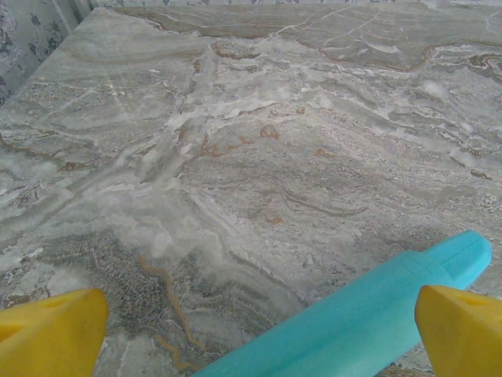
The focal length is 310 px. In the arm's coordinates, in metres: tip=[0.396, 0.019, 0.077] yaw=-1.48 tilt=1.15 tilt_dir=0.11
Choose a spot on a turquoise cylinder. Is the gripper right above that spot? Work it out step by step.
Turquoise cylinder: pixel (351, 334)
Spot straight below the gripper: (262, 332)
Gap right in the image ≈ 0.033 m
Gap up in the image ≈ -0.001 m
Image right, in the arm's axes = (cos(yaw), sin(yaw)) = (cos(-1.48), sin(-1.48)) = (0.091, -0.996)
Image up, in the arm's axes = (-sin(yaw), cos(yaw)) = (0.996, 0.091)
Move = gap right * image right + gap up * image up = 0.033 * (0.091, -0.996) + (-0.001) * (0.996, 0.091) = (0.002, -0.033) m
Goal = tip + move = (0.396, 0.019) + (0.002, -0.033) = (0.398, -0.014) m
Length of the move = sqrt(0.002^2 + (-0.033)^2) = 0.033 m
Lined up (within 0.02 m)? 0.033 >= 0.02, so no
